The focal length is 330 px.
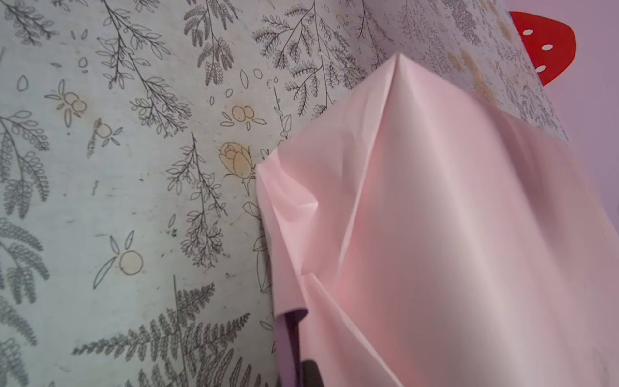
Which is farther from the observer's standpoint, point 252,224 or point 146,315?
point 252,224

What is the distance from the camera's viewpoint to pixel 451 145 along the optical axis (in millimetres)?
101

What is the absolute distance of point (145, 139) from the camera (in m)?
0.14

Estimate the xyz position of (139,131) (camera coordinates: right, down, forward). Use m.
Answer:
(-0.074, -0.025, 0.139)

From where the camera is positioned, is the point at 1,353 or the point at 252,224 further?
the point at 252,224

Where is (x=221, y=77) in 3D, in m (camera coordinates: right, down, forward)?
(-0.047, -0.058, 0.173)

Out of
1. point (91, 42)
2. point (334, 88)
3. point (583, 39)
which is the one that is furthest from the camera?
point (583, 39)

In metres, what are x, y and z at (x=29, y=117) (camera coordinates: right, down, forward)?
(-0.103, -0.026, 0.117)

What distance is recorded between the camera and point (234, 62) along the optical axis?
0.18 m

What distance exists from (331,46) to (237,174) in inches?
5.31

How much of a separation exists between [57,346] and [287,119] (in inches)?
5.57

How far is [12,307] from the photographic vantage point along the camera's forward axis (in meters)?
0.10

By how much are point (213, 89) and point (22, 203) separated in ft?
0.31

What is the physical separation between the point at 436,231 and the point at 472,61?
373mm

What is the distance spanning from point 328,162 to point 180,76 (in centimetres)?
9.3

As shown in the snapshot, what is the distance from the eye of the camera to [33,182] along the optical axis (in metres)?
0.11

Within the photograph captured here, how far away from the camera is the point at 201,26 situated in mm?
178

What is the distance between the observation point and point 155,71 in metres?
0.15

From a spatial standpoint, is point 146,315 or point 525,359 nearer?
point 525,359

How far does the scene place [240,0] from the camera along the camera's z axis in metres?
0.20

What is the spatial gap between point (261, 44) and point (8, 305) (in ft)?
0.56

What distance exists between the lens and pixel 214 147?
15.7 cm

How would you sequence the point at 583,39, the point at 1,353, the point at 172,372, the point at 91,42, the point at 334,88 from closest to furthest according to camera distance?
1. the point at 1,353
2. the point at 172,372
3. the point at 91,42
4. the point at 334,88
5. the point at 583,39
